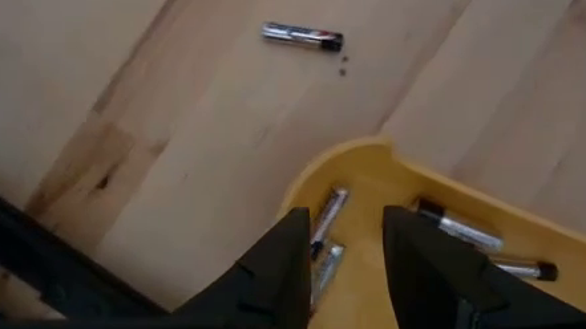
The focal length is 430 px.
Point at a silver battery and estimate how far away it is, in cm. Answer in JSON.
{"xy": [320, 40], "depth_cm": 23.3}
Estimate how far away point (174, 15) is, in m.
0.236
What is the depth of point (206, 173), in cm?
24.0
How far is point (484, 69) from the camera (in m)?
0.238
